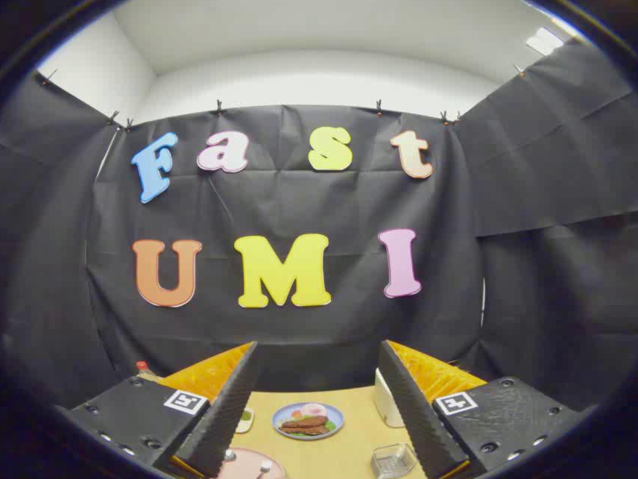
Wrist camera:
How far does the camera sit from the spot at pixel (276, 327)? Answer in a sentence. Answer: It's 32.0 inches away.
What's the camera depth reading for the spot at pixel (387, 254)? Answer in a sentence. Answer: It's roughly 34.7 inches from the lens.
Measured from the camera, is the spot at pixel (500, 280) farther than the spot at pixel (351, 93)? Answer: No.
